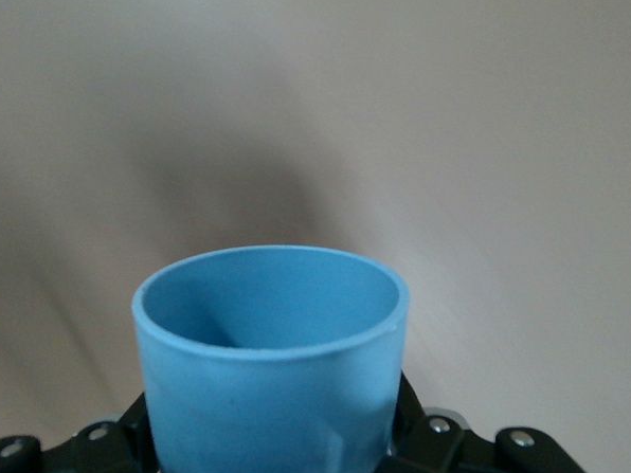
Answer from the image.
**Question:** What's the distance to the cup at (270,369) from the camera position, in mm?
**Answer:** About 87 mm

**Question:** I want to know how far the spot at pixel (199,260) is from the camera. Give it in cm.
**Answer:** About 13.9 cm

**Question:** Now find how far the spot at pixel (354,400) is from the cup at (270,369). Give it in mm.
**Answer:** About 24 mm

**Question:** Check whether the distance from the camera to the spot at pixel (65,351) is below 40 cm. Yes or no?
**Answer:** Yes

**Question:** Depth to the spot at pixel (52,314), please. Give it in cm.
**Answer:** About 26.0 cm

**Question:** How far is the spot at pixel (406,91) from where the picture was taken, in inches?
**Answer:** About 9.8 in

